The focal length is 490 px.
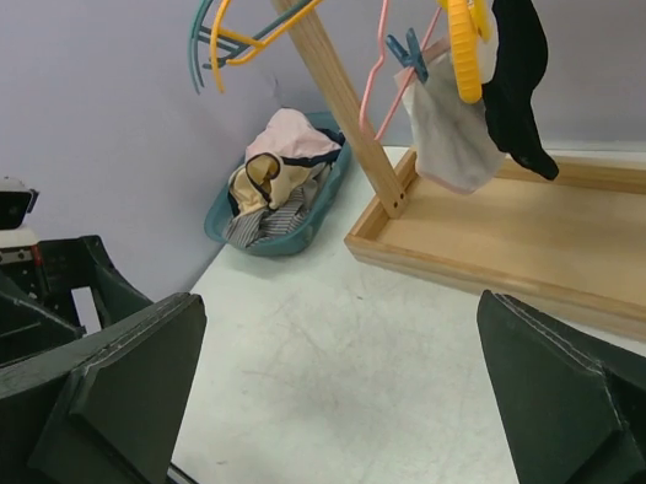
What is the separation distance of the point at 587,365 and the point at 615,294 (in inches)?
23.07

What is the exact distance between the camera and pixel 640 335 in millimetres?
526

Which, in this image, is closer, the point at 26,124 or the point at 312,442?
the point at 312,442

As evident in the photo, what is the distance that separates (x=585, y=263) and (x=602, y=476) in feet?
2.035

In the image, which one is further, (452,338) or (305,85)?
(305,85)

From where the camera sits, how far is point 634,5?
583 millimetres

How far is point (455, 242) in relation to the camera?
0.745m

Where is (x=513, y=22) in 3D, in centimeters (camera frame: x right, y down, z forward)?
(19.9, -22.9, 48.9)

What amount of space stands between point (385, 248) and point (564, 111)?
37.1 cm

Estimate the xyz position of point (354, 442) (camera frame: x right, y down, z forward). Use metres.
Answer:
(0.041, 0.258, 0.624)

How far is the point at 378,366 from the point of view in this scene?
0.678m

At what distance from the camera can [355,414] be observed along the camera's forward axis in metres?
0.649

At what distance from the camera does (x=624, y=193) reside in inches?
25.84

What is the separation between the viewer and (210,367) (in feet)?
2.727

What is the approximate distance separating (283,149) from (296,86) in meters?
0.213

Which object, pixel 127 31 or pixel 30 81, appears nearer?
pixel 30 81

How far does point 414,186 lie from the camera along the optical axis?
86.9 centimetres

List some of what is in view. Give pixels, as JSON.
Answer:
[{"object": "blue clip", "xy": [412, 52]}]
